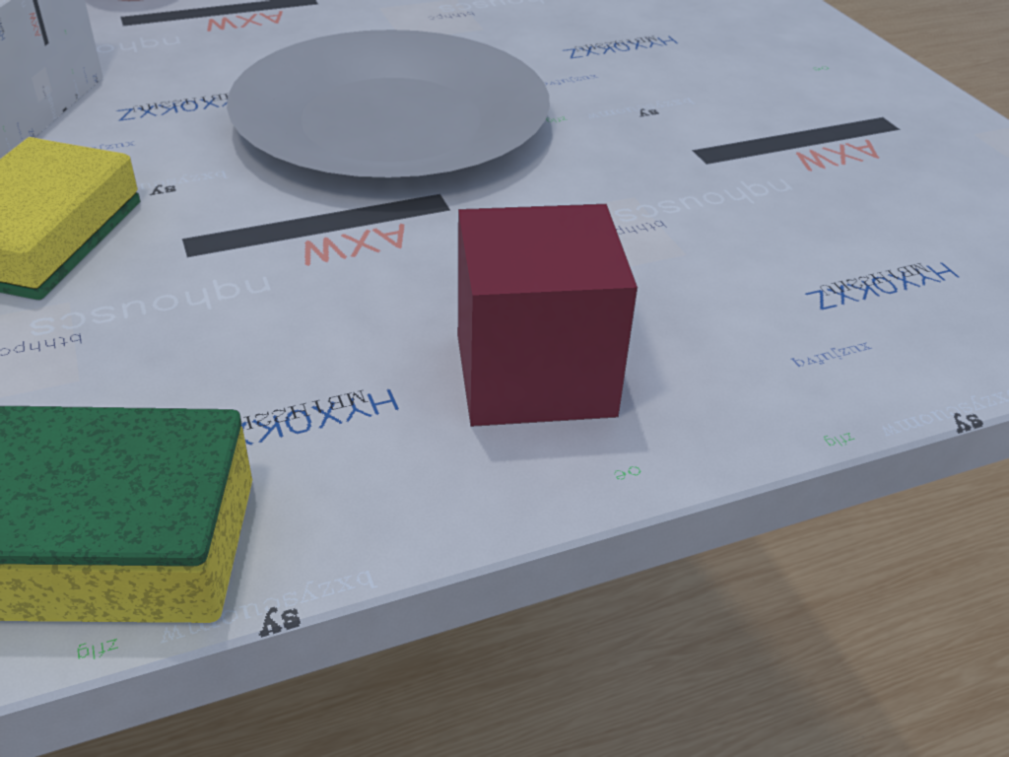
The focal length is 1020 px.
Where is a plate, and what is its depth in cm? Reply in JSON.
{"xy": [388, 103], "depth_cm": 59.7}
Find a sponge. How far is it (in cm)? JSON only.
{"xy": [57, 210], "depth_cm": 45.7}
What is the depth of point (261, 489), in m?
0.374
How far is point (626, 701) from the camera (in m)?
1.145
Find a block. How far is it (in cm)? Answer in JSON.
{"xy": [543, 313], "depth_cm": 36.9}
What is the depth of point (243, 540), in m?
0.356
